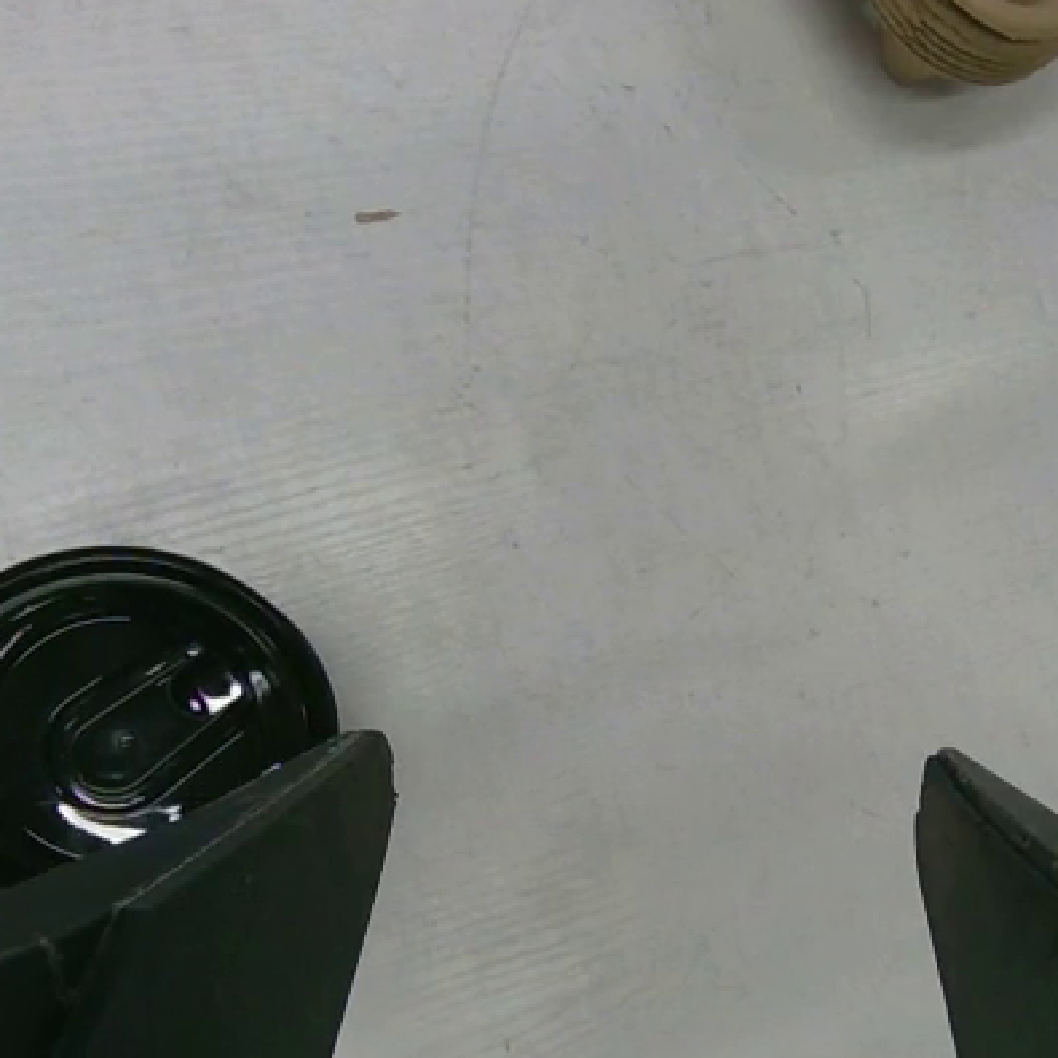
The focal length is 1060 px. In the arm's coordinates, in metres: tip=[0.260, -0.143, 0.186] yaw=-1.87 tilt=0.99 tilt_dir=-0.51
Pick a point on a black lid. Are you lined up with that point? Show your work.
Black lid: at (97, 692)
Spot straight below the gripper: (503, 738)
Error right in the image ~ -0.100 m
Error up in the image ~ 0.011 m
Image right, in the arm's axes = (cos(yaw), sin(yaw)) = (cos(-1.87), sin(-1.87)) = (-0.295, -0.956)
Image up, in the arm's axes = (-sin(yaw), cos(yaw)) = (0.956, -0.295)
Move = error right * image right + error up * image up = -0.100 * (-0.295, -0.956) + 0.011 * (0.956, -0.295) = (0.040, 0.092) m
New position = tip + move = (0.260, -0.143) + (0.040, 0.092) = (0.300, -0.051) m
Distance to move = sqrt(0.040**2 + 0.092**2) = 0.100 m
Lined up (within 0.02 m)? 0.100 >= 0.02, so no
